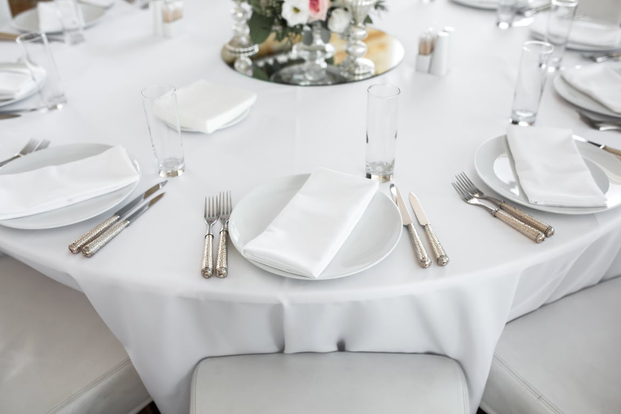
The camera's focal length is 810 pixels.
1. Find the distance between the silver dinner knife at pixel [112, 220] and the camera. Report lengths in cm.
131.3
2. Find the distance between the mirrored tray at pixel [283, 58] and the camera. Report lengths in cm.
194.2
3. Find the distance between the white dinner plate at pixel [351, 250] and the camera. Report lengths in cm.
122.8
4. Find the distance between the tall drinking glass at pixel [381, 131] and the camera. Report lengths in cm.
139.2
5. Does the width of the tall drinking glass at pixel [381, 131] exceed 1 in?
Yep
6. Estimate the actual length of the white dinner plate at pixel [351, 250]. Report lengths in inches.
10.3
